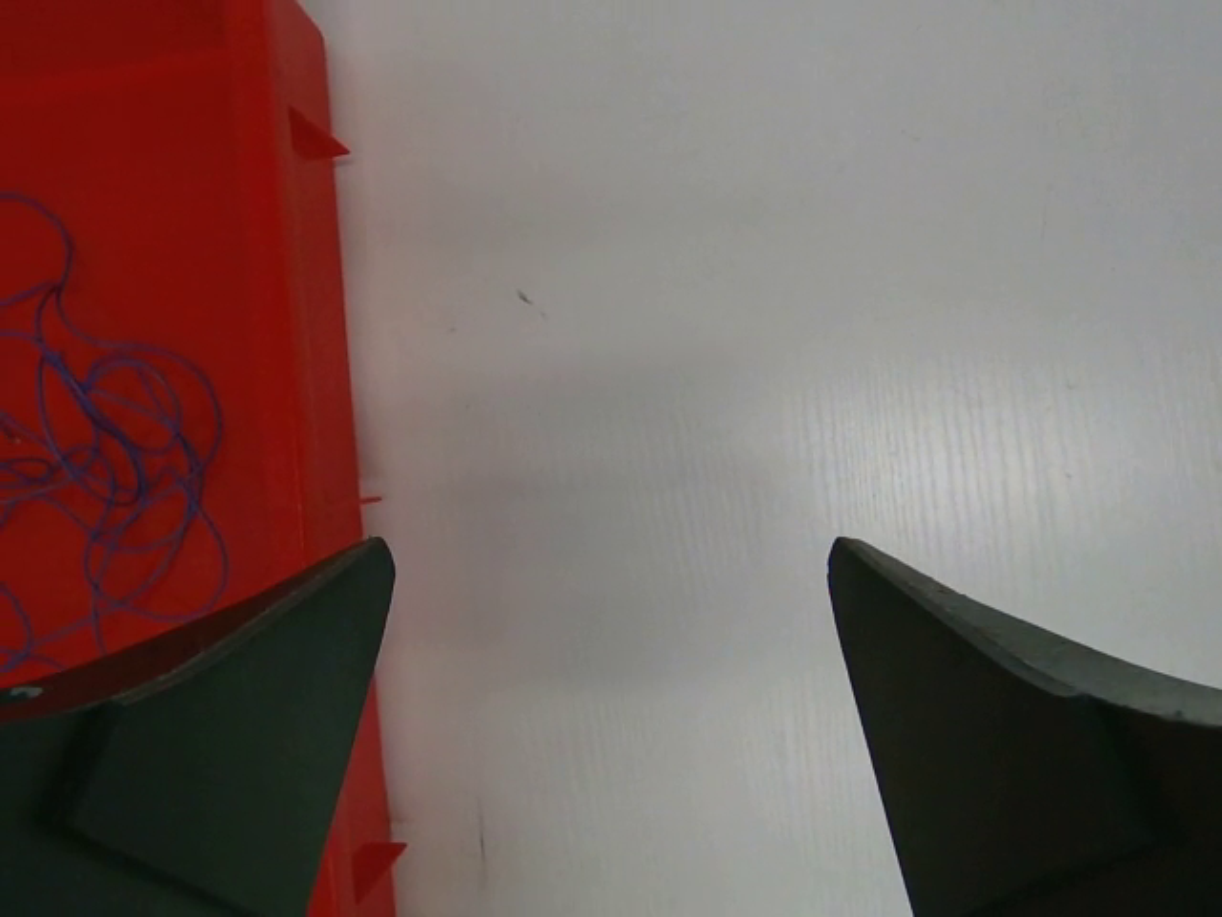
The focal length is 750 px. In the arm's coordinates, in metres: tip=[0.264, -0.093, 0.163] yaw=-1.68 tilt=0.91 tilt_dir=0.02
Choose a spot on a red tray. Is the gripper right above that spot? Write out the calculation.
Red tray: at (167, 125)
Where the gripper would land: (676, 518)
Error right in the image ≈ -0.225 m
Error up in the image ≈ 0.174 m
Image right, in the arm's axes = (cos(yaw), sin(yaw)) = (cos(-1.68), sin(-1.68)) = (-0.109, -0.994)
Image up, in the arm's axes = (-sin(yaw), cos(yaw)) = (0.994, -0.109)
Move = error right · image right + error up · image up = -0.225 · (-0.109, -0.994) + 0.174 · (0.994, -0.109) = (0.197, 0.205) m
New position = tip + move = (0.264, -0.093) + (0.197, 0.205) = (0.461, 0.112) m
Length of the move = √(0.197² + 0.205²) = 0.284 m
Lined up (within 0.02 m)? 0.284 ≥ 0.02, so no
